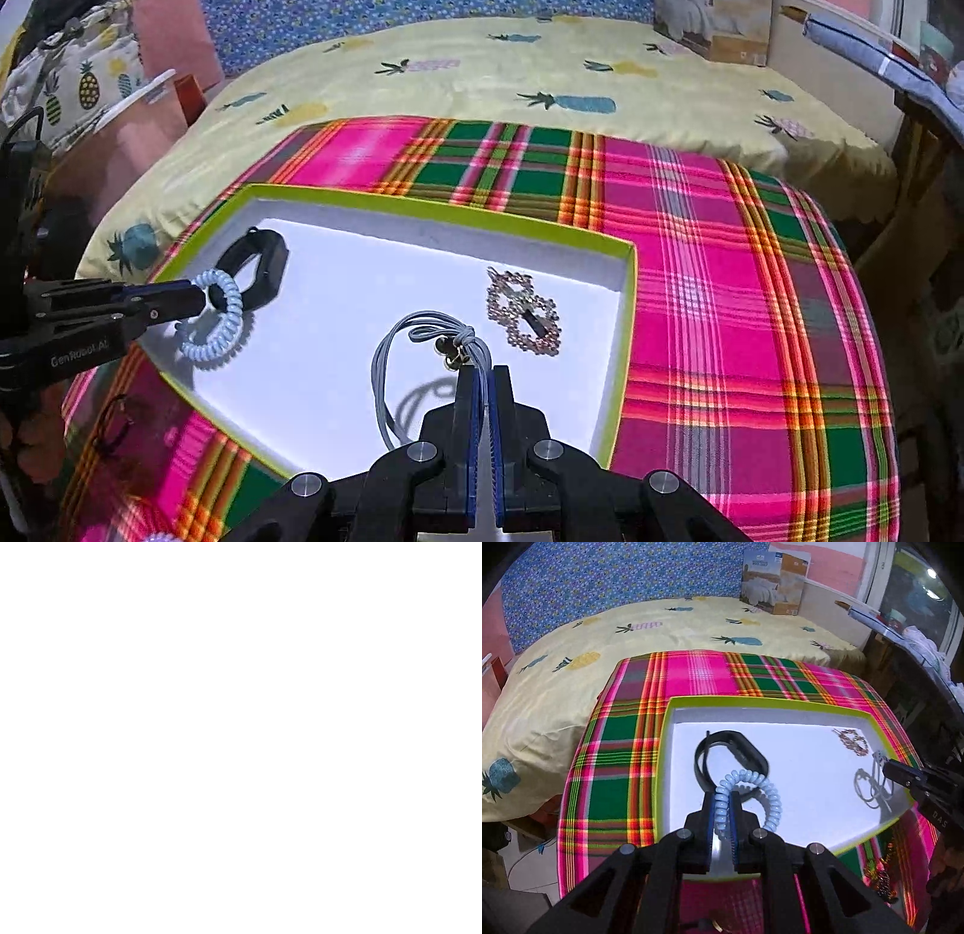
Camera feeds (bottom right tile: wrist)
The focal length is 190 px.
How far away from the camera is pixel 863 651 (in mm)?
830

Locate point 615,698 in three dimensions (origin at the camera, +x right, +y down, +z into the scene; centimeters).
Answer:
(-13.2, -6.3, 20.1)

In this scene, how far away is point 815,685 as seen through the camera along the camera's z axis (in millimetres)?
281

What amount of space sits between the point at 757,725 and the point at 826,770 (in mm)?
92

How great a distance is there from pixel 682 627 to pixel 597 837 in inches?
28.67

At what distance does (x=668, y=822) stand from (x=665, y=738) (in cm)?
6.7

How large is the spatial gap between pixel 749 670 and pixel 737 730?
0.436ft

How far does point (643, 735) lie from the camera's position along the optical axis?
0.568ft

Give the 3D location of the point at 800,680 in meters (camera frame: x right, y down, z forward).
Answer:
(0.138, -0.119, 0.284)

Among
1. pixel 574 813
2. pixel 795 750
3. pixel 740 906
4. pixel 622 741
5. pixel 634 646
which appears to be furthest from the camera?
pixel 634 646

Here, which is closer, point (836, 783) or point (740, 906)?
point (740, 906)

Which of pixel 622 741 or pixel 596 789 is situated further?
pixel 622 741

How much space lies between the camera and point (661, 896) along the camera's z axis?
4.0cm

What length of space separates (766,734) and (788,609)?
4.616ft

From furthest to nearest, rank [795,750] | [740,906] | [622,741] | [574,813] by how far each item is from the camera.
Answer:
[795,750] > [622,741] > [574,813] > [740,906]

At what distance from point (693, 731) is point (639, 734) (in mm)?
56

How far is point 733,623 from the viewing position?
68.8 centimetres

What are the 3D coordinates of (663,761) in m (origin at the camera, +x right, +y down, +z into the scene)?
(-0.043, 0.009, 0.136)

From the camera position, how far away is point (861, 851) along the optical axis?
12.4cm

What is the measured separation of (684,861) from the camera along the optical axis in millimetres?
61

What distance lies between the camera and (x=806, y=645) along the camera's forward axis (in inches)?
25.49

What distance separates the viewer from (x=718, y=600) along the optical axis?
3.309 feet
